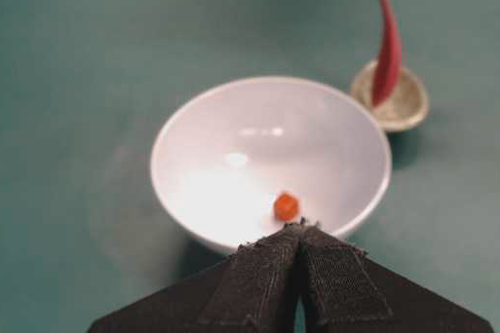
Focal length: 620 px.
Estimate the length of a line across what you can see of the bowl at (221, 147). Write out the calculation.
True size ≈ 9.3 cm
Opposite edges: (150, 176), (388, 145)
Size in pixels = sqrt((388 - 150)^2 + (176 - 145)^2) = 240 px
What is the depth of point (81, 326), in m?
0.24
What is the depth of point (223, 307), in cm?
8.2
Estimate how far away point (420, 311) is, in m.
0.08
